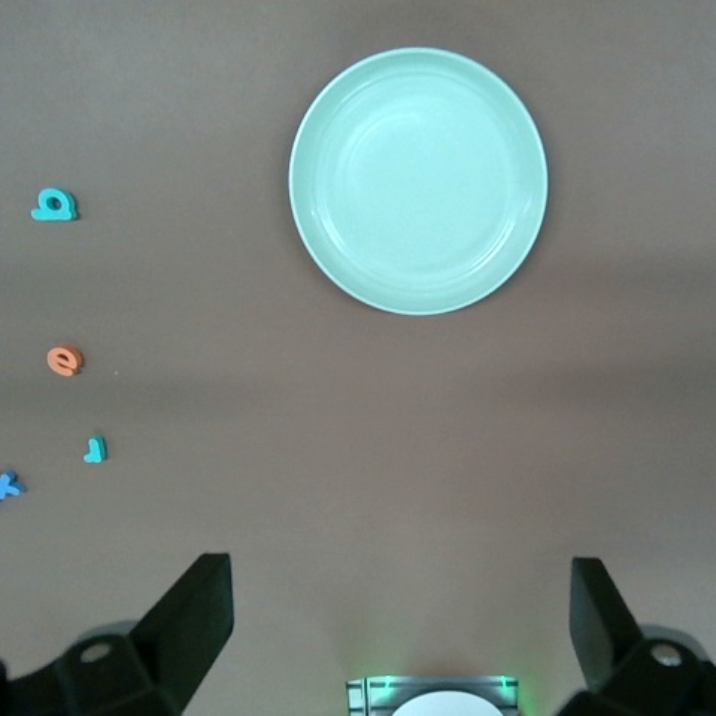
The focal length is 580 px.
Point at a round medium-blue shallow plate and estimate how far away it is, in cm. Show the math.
Pixel: (419, 167)
Endpoints: (418, 48), (418, 313)
Size in the image = 313 - 48 = 265 px
Actual size ≈ 19.8 cm
Depth = focal length * actual size / size in the image = 580 * 19.8 / 265 = 43.3 cm
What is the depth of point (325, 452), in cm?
54.9
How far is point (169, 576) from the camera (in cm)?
59.9
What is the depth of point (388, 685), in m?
0.657
